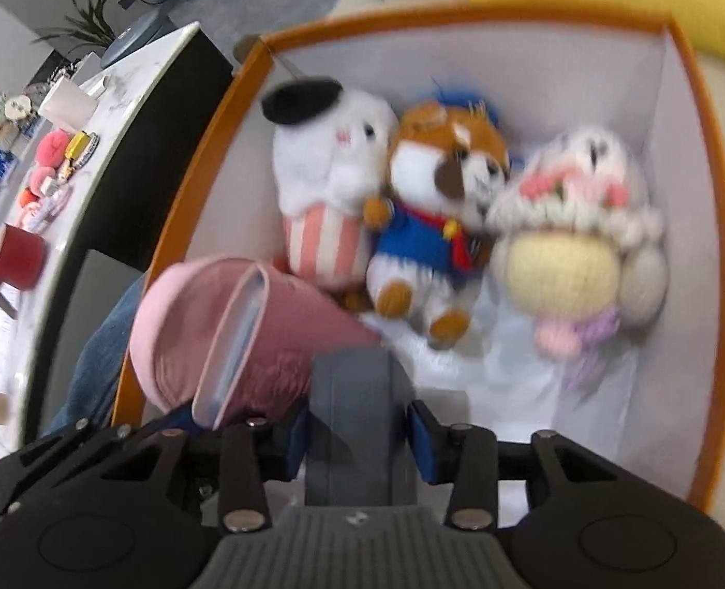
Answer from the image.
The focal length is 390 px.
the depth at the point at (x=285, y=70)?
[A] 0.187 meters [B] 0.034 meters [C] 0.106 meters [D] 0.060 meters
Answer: A
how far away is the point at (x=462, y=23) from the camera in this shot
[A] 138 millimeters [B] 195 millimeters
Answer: A
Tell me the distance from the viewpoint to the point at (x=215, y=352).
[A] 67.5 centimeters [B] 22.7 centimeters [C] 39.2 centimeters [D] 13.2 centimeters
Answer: D
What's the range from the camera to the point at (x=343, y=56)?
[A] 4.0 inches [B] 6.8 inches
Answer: B
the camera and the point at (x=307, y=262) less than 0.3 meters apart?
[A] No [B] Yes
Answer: B
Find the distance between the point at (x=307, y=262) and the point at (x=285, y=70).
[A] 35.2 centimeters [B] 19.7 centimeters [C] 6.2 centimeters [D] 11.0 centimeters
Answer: D
